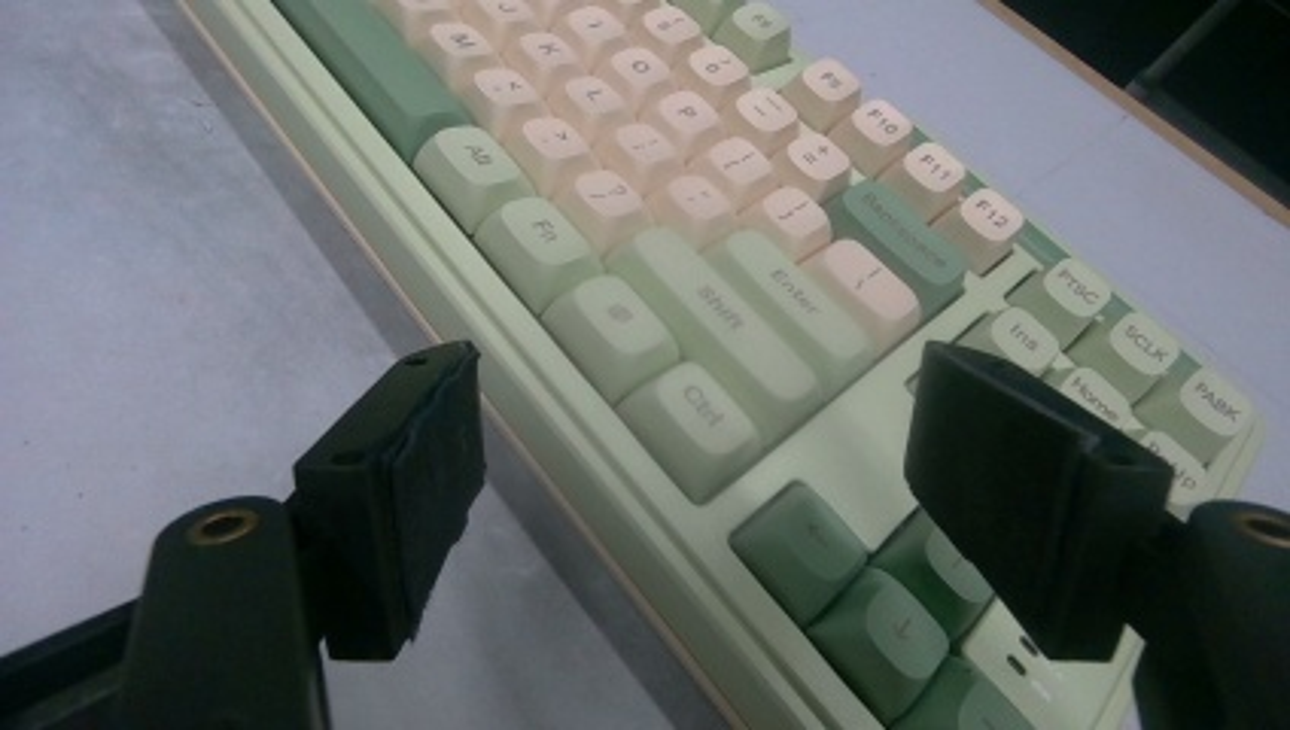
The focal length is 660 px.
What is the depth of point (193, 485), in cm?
11.3
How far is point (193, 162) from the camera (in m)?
0.150
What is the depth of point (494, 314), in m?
0.126
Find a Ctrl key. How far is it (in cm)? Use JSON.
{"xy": [689, 424], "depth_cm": 11.6}
